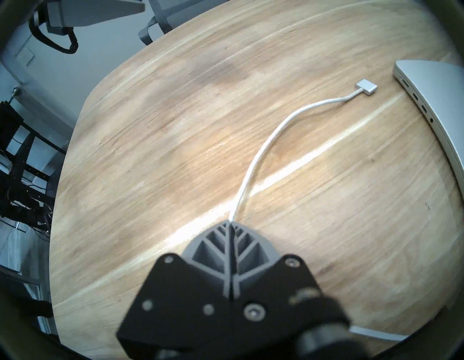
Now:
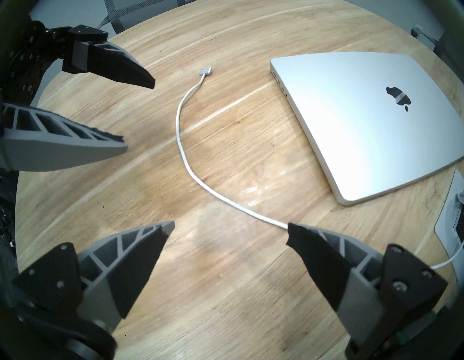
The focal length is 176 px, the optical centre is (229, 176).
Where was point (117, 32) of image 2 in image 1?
[164, 31]
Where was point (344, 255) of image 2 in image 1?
on the gripper
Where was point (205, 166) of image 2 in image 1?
[327, 243]
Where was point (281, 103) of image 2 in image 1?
[424, 132]
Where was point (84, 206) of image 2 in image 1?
[136, 274]
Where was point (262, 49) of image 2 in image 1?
[368, 45]
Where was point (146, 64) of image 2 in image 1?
[209, 65]
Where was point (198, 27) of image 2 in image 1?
[269, 17]
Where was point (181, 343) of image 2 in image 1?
out of view
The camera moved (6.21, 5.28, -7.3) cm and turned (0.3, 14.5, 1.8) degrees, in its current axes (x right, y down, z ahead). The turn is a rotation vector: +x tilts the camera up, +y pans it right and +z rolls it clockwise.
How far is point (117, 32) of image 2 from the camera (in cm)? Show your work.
Same point in image 1: (164, 31)
Lens distortion: too large to triangulate
Depth by eye ≈ 89.2 cm
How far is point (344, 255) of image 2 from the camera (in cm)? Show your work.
Same point in image 1: it moves with the camera, so can't triangulate
Depth by eye ≈ 6.7 cm
